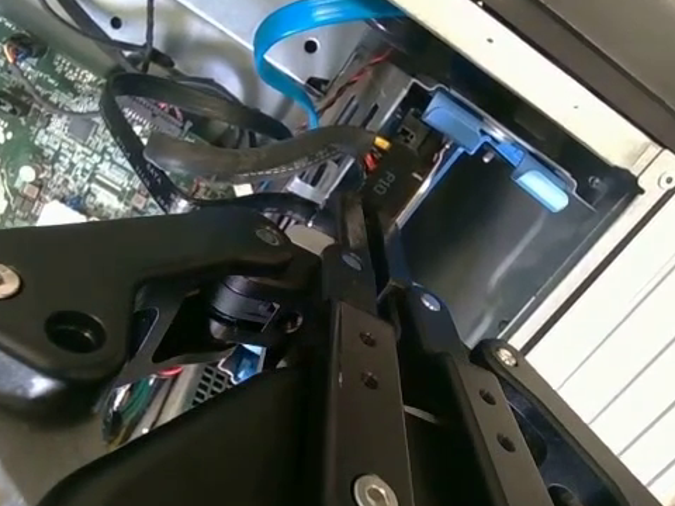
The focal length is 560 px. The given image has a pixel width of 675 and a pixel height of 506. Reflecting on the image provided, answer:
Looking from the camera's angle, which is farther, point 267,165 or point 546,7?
point 267,165

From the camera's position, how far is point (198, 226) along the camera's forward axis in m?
0.106

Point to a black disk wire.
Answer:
(269,159)

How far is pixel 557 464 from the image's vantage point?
10.3cm

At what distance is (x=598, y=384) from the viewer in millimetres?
374

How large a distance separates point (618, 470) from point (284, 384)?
61 millimetres

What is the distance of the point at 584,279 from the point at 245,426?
11.9 cm

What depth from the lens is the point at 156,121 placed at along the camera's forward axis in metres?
0.286

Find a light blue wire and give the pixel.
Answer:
[304,14]

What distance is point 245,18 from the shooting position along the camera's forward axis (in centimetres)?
19.6

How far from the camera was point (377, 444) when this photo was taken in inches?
2.92

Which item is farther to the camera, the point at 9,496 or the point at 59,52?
the point at 59,52

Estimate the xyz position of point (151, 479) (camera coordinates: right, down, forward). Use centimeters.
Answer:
(-2.1, 2.6, 6.4)

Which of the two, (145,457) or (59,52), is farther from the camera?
(59,52)

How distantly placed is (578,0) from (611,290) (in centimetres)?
25.9

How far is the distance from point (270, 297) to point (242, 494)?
4.7 cm

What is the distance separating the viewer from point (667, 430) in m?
0.391

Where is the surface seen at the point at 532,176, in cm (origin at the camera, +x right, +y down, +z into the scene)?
(5.4, -2.1, 15.5)

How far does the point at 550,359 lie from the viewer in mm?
367
